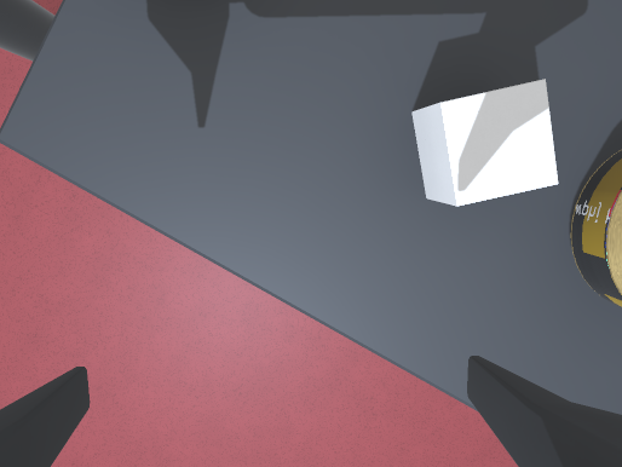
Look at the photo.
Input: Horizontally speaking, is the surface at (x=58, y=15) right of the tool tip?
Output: No
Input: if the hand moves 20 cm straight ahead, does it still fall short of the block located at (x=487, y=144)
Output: No
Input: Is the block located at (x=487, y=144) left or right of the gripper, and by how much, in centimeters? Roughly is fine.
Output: right by 8
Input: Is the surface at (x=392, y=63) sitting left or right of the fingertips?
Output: right
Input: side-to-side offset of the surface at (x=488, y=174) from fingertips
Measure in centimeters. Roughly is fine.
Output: right by 8
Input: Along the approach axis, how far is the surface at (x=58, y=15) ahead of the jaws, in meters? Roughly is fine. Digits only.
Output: 0.11
